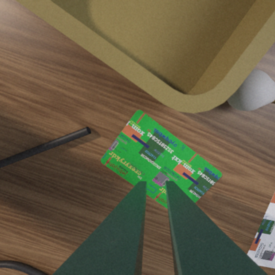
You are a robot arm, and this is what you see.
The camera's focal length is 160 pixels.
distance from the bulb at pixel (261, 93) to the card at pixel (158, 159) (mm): 80
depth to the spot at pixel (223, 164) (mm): 120
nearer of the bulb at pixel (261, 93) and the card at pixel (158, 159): bulb
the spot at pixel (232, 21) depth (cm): 9.3
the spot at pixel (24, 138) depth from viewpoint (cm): 13.5
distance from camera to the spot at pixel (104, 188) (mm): 138
